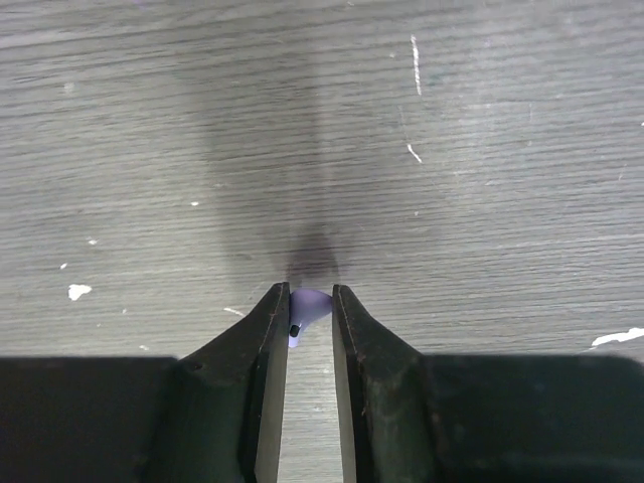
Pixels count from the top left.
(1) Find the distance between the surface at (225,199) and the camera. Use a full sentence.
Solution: From the lens, the surface at (225,199) is about 5.5in away.
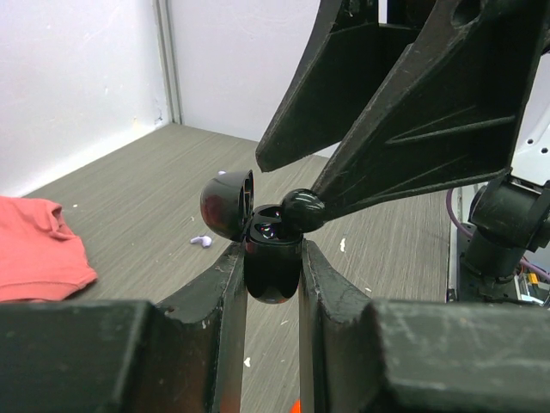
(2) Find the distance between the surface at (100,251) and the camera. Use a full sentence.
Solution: From the lens, the surface at (100,251) is about 19.0in away.
